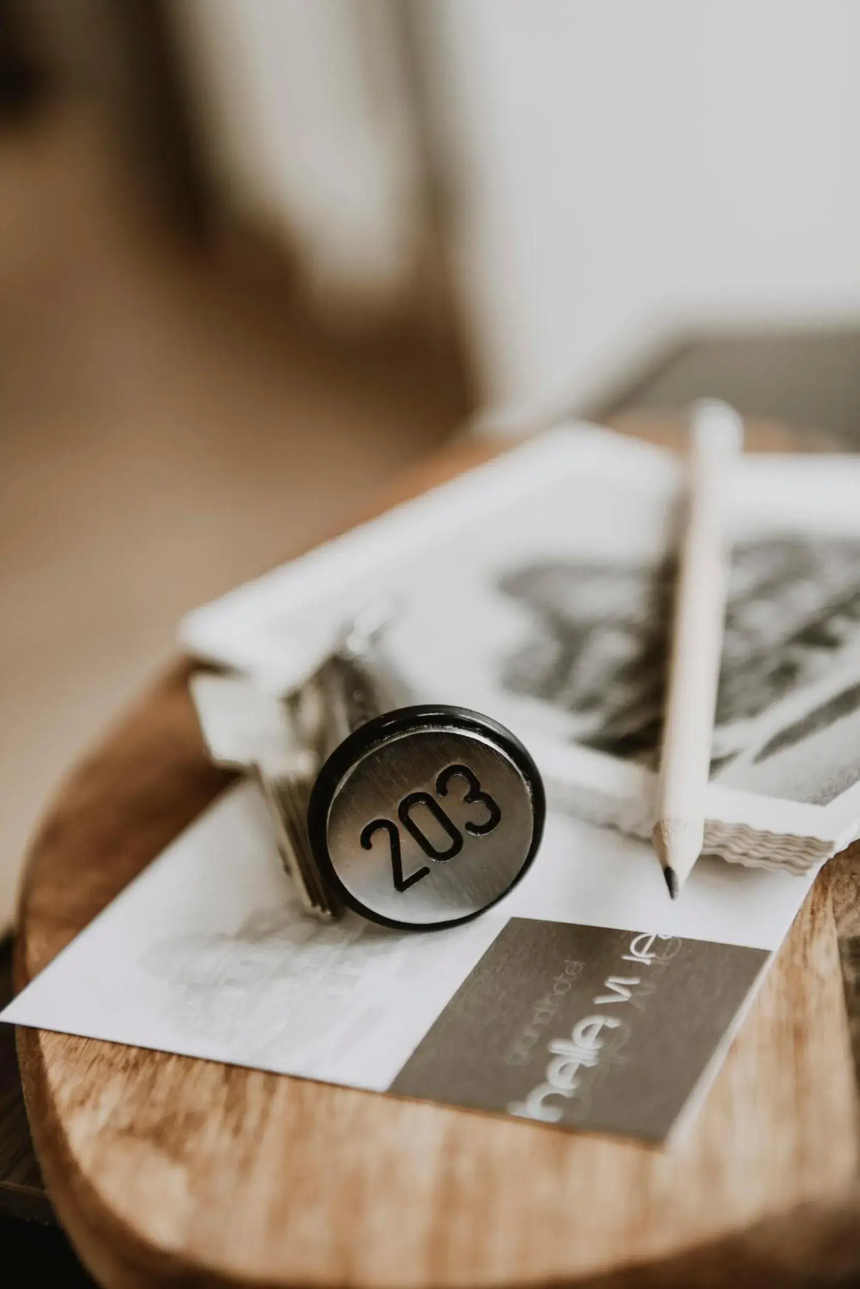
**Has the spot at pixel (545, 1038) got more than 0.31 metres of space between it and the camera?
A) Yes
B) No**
B)

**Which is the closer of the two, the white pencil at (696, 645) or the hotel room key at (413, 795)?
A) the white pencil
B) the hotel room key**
B)

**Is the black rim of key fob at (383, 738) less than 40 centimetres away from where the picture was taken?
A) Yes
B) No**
A)

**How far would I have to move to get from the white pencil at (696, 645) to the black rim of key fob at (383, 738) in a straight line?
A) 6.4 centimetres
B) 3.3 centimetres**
A)

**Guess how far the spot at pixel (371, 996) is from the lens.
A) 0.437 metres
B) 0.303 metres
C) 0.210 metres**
C)

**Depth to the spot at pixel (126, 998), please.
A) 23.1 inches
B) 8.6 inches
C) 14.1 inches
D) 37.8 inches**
B)

